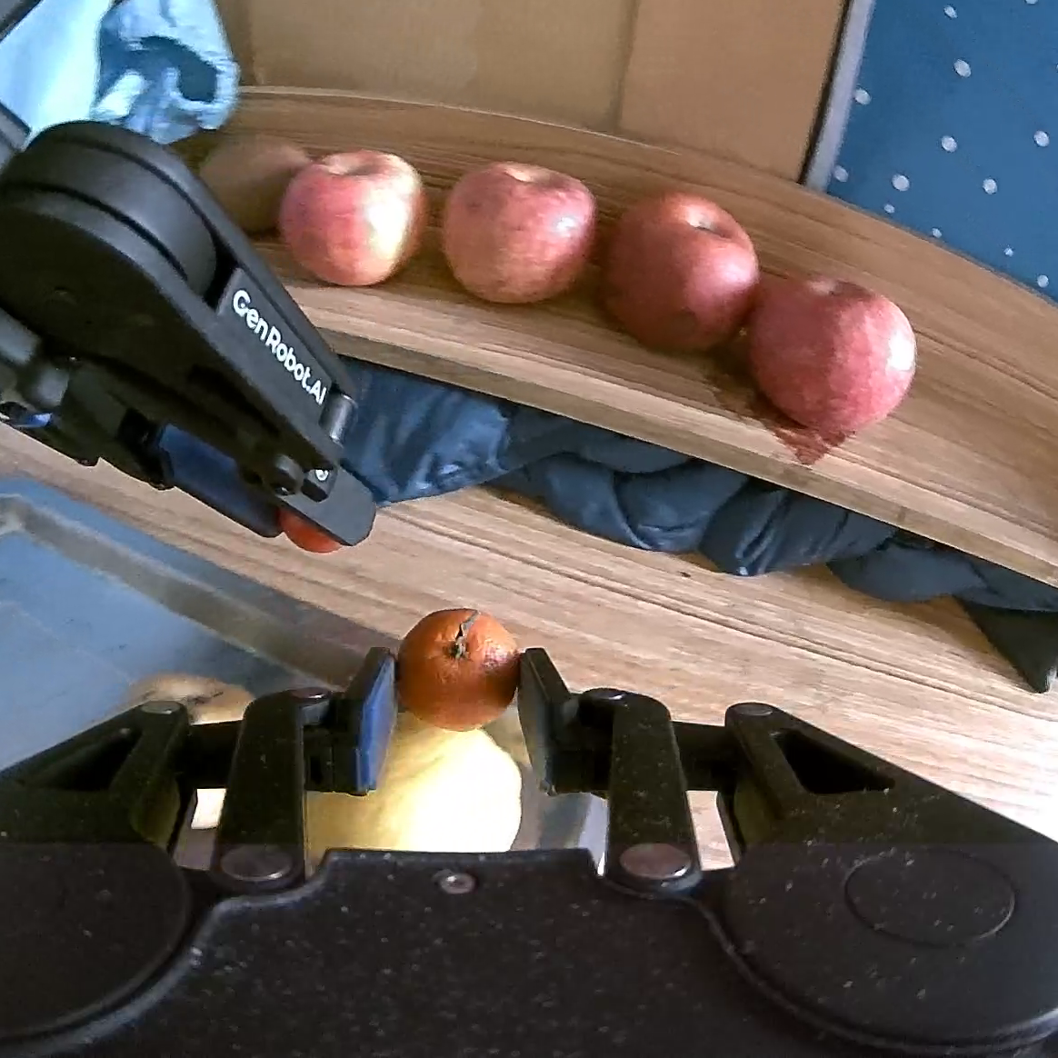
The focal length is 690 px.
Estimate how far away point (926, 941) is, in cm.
3.8
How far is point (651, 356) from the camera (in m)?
0.270
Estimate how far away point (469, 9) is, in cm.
26.8
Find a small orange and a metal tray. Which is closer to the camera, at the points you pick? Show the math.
Small orange: at (456, 657), depth ≈ 14.1 cm
Metal tray: at (42, 604), depth ≈ 24.3 cm
Depths: 14.1 < 24.3
Closer to the camera: small orange
